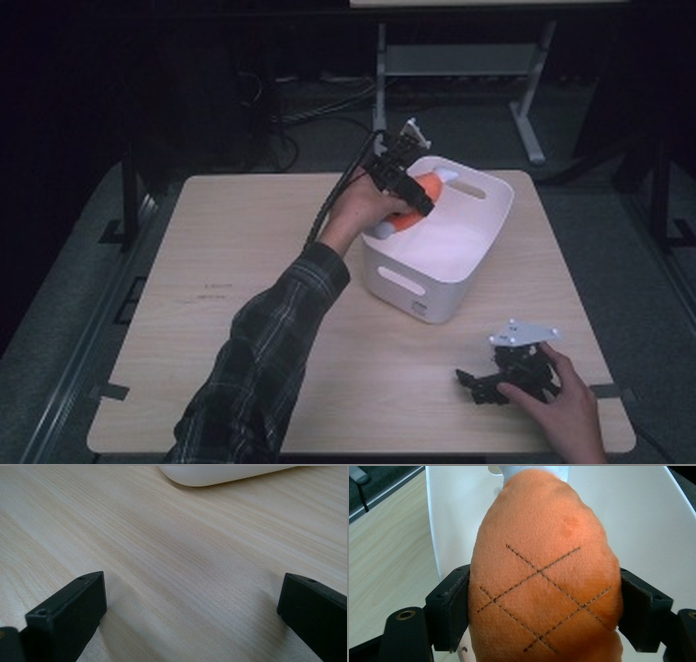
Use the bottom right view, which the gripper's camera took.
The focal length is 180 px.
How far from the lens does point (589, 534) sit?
7.3 cm

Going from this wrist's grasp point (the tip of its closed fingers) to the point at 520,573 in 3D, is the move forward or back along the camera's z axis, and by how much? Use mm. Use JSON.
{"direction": "back", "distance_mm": 43}

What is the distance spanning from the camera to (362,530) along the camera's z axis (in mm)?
254

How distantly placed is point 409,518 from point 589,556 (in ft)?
0.935

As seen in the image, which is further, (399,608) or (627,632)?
(399,608)

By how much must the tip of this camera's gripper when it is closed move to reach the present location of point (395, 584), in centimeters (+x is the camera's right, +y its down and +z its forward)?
(-18.3, 2.1, 12.6)

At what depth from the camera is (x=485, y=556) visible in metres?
0.075

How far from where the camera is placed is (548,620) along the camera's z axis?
0.222ft

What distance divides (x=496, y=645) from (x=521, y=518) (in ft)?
0.173

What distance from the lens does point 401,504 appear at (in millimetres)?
271

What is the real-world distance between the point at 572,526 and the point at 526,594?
3.3 cm

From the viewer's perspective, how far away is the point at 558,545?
0.230 ft

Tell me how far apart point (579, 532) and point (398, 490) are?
31.6 cm

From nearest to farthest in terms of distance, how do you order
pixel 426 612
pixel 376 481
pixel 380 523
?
pixel 426 612 < pixel 380 523 < pixel 376 481

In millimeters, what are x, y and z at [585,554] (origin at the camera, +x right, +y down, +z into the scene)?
(25, -4, 70)

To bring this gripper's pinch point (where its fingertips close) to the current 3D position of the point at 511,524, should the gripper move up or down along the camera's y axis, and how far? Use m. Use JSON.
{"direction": "up", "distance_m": 0.024}

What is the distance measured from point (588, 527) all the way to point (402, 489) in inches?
12.38

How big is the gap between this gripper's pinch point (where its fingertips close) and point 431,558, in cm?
19.8

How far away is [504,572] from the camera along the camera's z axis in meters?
0.072

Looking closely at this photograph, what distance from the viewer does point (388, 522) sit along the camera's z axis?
10.29 inches

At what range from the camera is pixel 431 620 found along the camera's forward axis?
0.216 ft

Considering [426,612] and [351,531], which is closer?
[426,612]

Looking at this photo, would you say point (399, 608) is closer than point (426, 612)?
No

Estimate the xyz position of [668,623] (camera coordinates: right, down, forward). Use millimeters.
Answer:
(55, 23, 66)

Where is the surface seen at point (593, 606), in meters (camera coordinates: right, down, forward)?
(0.028, 0.017, 0.069)

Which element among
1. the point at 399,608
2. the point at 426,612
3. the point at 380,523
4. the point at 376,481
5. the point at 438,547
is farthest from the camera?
the point at 376,481
